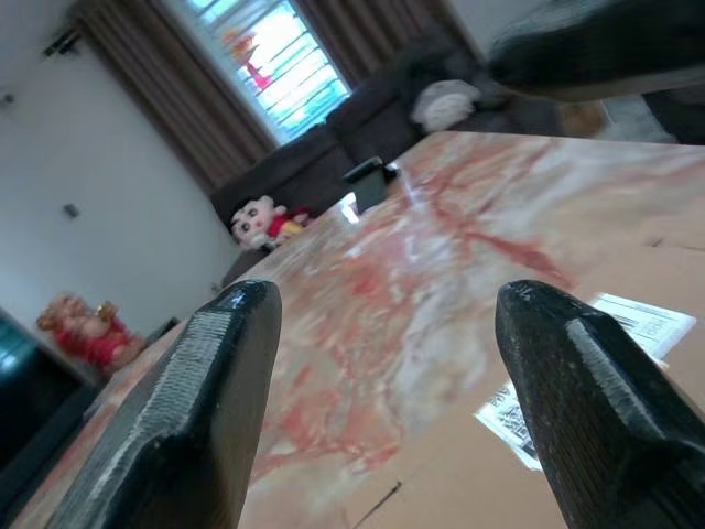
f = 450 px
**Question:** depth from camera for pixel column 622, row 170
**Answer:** Maybe 0.344m.

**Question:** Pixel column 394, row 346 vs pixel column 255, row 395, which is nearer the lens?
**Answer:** Pixel column 255, row 395 is in front.

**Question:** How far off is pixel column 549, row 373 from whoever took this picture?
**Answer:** Roughly 0.076m from the viewpoint.

